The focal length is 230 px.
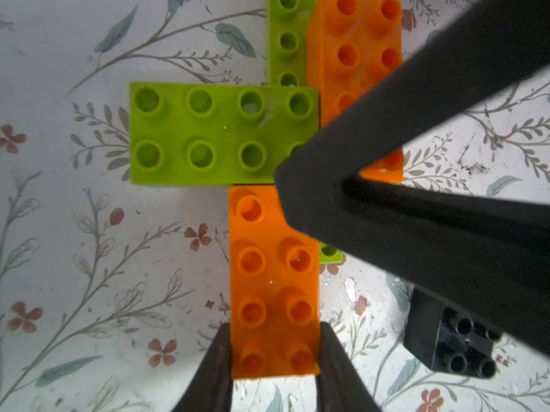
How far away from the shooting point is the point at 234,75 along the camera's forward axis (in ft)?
0.36

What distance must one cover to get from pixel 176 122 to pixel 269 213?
1.61 inches

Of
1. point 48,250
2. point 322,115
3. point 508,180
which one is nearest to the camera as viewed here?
point 322,115

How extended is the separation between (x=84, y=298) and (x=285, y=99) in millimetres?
118

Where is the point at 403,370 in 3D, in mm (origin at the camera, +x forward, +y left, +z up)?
(121, -68, -81)

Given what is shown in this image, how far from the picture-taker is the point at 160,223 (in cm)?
10.8

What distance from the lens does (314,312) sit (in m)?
0.08

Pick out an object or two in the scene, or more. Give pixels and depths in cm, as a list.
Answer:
- lime green brick (221, 134): 7.6 cm
- orange brick (273, 278): 7.8 cm
- square black brick (453, 342): 10.6 cm

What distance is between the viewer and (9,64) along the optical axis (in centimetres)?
10.2

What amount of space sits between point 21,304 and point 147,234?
0.198 feet

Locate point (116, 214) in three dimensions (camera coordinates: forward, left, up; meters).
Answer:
(0.106, 0.072, -0.004)

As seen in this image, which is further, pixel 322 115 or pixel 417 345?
pixel 417 345

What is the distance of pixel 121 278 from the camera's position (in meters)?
0.11

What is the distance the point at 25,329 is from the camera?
0.339 ft

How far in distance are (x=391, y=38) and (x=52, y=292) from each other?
0.553ft

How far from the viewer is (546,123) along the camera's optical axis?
0.13 m

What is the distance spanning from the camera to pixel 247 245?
7.8 centimetres

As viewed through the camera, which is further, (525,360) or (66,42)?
(525,360)
